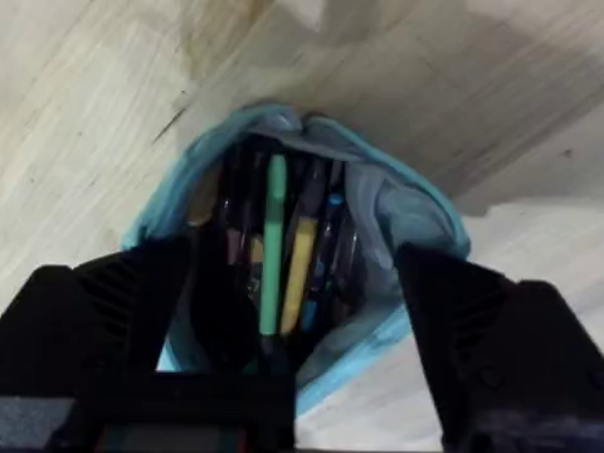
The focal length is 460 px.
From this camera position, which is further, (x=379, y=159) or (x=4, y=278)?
(x=4, y=278)

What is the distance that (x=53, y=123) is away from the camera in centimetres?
25.8

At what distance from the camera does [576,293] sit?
275 millimetres

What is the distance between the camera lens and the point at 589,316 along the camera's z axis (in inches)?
11.16

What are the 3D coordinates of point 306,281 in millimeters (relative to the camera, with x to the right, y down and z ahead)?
(2, 28, 238)

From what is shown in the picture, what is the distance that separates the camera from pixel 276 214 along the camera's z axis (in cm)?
22.6

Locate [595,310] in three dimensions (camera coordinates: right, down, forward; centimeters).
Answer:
(17.5, 5.0, 28.0)

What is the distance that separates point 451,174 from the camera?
24.3 cm

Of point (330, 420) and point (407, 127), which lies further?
point (330, 420)

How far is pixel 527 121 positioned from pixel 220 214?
156 millimetres

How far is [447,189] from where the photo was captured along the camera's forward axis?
24.8 cm

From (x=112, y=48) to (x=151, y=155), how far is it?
60 millimetres

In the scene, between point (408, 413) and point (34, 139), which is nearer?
point (34, 139)

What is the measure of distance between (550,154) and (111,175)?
0.790 feet

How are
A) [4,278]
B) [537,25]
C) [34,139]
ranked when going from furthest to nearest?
1. [4,278]
2. [34,139]
3. [537,25]

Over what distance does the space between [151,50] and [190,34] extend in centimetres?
2.3

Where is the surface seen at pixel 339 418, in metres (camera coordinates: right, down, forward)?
(0.030, 0.157, 0.380)

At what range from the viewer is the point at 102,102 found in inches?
9.71

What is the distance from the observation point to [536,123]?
0.221 m

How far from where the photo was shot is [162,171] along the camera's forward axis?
0.266 meters

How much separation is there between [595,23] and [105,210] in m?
0.276

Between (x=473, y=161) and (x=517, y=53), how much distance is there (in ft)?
0.179

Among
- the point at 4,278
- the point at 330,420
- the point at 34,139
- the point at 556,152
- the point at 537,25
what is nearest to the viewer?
the point at 537,25
